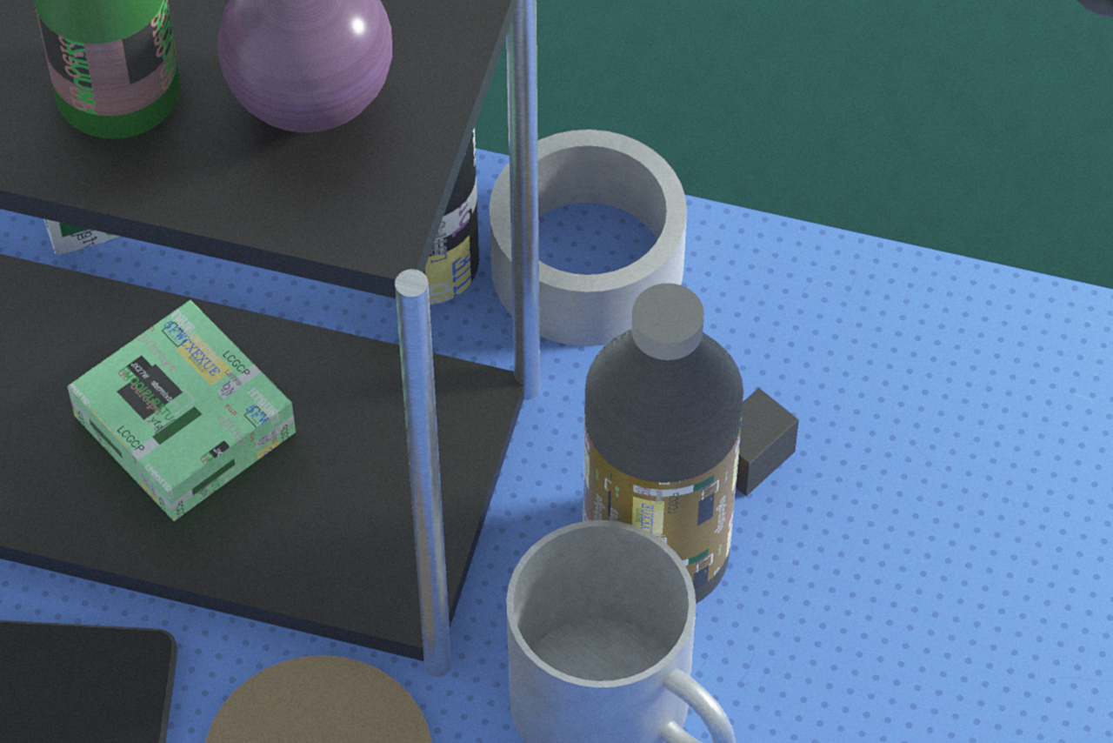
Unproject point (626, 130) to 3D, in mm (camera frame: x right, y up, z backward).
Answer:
(47, 161, -2195)

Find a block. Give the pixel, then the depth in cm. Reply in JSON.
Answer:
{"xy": [763, 439], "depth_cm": 153.1}

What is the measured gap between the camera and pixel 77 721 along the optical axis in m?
1.479

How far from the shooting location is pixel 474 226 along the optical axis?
1.577m

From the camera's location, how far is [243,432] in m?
1.520

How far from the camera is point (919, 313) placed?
5.267 feet

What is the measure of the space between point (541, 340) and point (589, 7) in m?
0.543

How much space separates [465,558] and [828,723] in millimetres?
183

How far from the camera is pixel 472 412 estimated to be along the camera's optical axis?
1559 millimetres

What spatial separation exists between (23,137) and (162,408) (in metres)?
0.278

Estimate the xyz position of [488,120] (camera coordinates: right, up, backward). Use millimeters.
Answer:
(-46, 170, -2228)

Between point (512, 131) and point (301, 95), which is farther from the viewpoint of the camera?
point (512, 131)

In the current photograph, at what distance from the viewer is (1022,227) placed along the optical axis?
7.106ft

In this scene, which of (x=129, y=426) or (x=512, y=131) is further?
(x=129, y=426)

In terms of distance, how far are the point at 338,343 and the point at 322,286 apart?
0.148ft

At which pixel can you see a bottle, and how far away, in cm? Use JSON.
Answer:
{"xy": [666, 432], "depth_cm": 139.2}

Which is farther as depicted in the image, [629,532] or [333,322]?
[333,322]

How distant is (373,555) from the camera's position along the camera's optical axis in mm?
1518

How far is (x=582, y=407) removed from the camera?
1577 millimetres
